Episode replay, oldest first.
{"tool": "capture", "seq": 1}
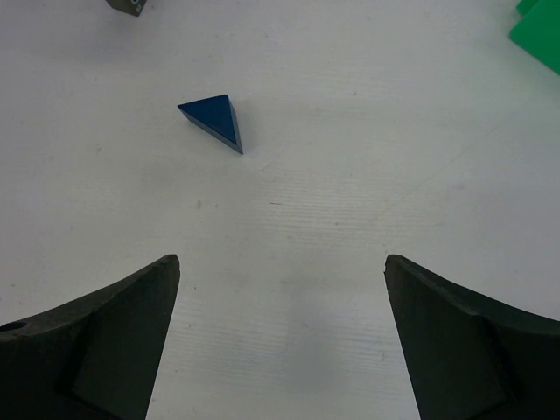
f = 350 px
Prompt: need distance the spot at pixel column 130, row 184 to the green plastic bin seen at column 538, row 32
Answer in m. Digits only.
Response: 0.344

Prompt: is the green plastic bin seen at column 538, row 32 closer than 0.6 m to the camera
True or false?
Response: true

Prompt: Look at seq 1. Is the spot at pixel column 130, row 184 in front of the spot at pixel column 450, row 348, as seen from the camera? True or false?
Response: false

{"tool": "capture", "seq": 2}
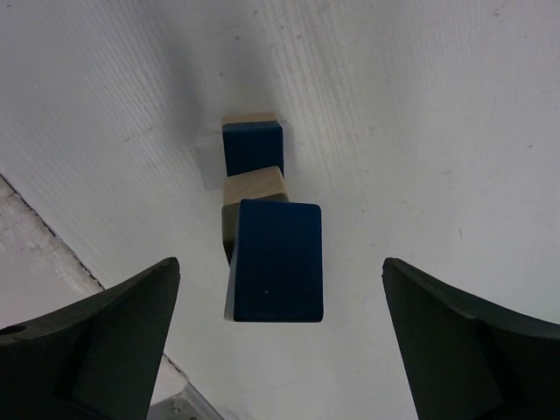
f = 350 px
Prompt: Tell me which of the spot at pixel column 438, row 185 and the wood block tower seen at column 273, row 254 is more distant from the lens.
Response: spot at pixel column 438, row 185

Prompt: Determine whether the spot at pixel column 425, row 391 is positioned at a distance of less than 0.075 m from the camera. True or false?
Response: false

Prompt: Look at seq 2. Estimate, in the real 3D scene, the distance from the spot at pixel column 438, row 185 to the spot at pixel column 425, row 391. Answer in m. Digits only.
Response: 0.179

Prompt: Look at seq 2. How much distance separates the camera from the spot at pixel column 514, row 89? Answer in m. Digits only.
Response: 0.223

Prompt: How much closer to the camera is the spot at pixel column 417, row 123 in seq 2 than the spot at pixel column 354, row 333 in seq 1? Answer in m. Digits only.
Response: 0.036

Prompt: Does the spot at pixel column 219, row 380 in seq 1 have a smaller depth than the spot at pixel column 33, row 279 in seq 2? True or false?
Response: false

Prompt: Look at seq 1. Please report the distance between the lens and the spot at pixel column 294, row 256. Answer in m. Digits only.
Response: 0.271

